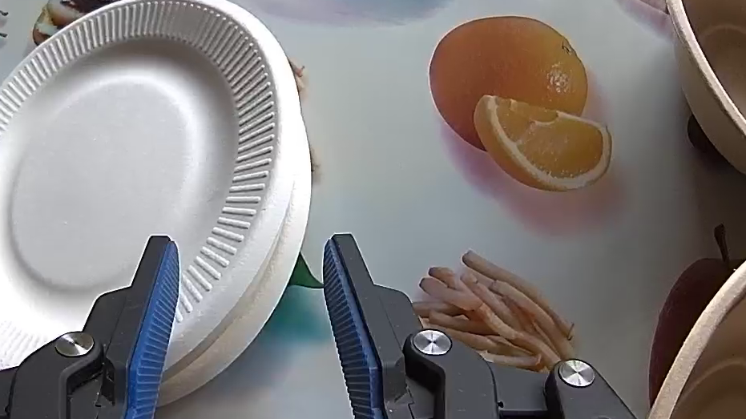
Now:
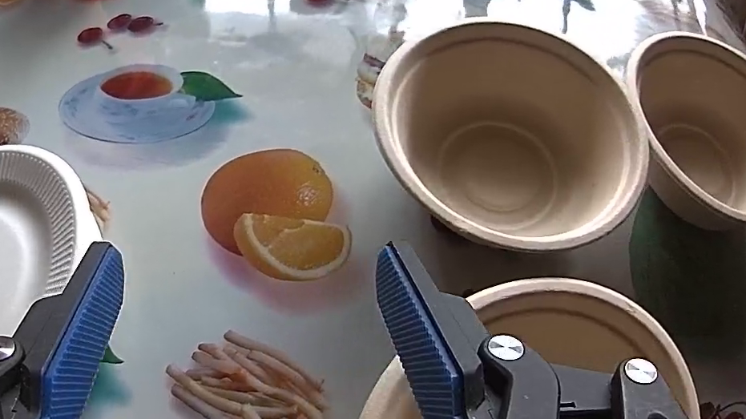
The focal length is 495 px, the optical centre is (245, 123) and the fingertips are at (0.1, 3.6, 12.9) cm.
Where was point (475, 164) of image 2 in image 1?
[730, 73]
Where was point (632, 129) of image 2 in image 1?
out of view
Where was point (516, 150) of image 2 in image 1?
out of view
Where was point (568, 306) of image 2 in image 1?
out of view
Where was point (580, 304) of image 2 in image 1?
out of view
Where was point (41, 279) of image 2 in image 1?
[221, 165]
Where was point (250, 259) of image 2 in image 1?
[496, 156]
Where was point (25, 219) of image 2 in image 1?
[190, 87]
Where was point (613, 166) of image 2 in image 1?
out of view
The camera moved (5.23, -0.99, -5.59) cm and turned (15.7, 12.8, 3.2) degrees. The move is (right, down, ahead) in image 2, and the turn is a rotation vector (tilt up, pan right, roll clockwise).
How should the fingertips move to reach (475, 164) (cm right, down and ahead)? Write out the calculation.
Match in image 1: (730, 73)
Lens distortion: too large to triangulate
Estimated depth ≈ 23.2 cm
Right of the camera ≈ 11.7 cm
Down from the camera ≈ 2.1 cm
Offset = (right, down, depth) - fingertips = (11.7, 2.1, 23.2) - (0.1, 3.6, 12.9) = (11.6, -1.5, 10.3) cm
Between the fingers? no
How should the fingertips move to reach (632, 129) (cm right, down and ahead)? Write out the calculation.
Match in image 1: out of view, so can't triangulate
Estimated depth ≈ 17.5 cm
Right of the camera ≈ 17.6 cm
Down from the camera ≈ 0.3 cm
Offset = (right, down, depth) - fingertips = (17.6, 0.3, 17.5) - (0.1, 3.6, 12.9) = (17.5, -3.3, 4.6) cm
Between the fingers? no
